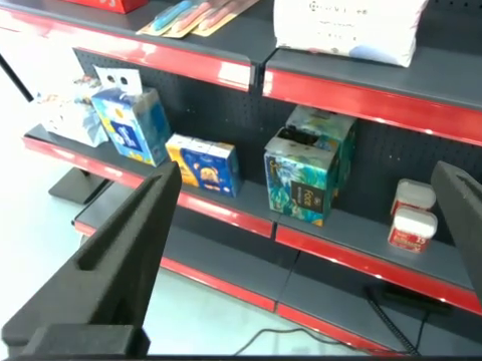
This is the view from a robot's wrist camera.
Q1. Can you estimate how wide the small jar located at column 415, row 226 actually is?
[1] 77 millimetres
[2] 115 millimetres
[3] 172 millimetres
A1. [1]

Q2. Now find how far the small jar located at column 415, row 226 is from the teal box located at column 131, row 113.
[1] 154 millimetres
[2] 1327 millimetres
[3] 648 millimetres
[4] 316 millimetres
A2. [3]

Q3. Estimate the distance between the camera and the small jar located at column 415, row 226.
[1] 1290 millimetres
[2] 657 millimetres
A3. [2]

